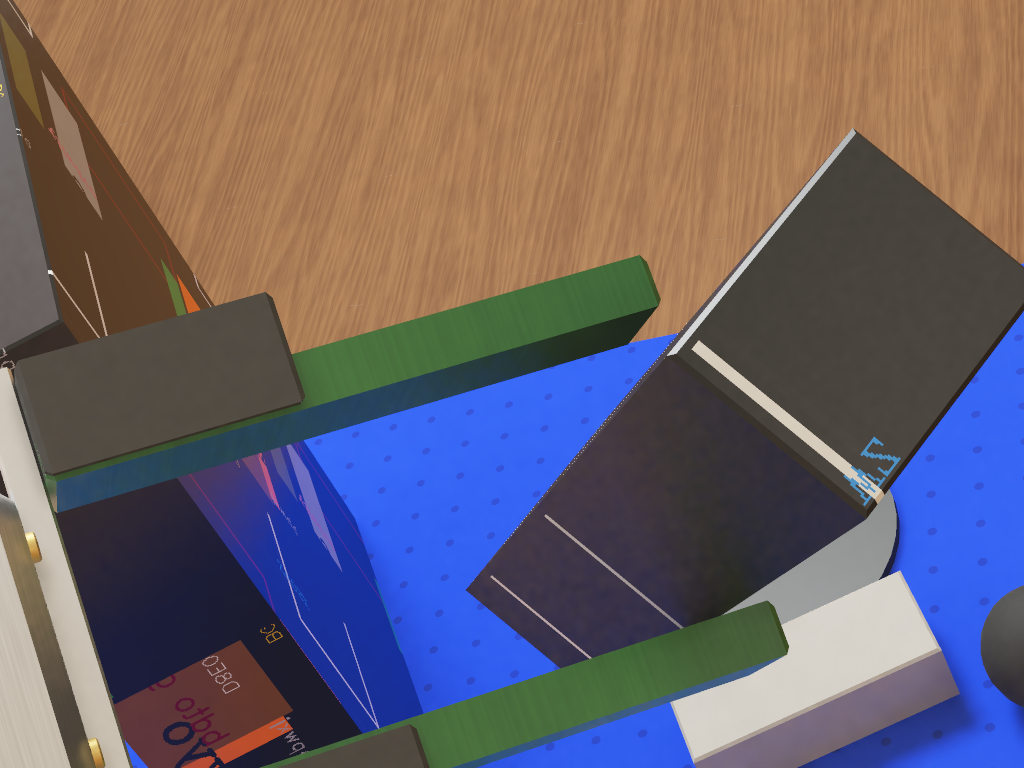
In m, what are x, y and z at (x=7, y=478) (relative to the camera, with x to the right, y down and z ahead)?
(-0.082, 0.015, 0.383)

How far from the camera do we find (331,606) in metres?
0.749

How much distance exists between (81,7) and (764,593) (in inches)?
92.26

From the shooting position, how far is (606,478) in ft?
1.231

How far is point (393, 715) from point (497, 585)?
30.3cm

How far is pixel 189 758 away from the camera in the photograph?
0.675 metres

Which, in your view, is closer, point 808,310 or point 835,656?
point 808,310

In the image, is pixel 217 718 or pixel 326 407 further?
pixel 217 718

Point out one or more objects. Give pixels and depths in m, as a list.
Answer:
- box [763, 415]: 0.320 m

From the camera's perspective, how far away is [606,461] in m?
0.369

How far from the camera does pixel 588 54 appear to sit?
98.78 inches

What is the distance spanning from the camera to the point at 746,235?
7.275 ft

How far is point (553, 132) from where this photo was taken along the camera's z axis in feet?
8.003

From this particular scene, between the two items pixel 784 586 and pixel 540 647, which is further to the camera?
pixel 784 586

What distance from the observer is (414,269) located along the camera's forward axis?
2372mm

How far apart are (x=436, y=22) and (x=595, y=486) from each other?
2.320m

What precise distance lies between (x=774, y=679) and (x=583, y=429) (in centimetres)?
17.5

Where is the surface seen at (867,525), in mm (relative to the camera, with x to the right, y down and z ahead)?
(121, 48, 804)
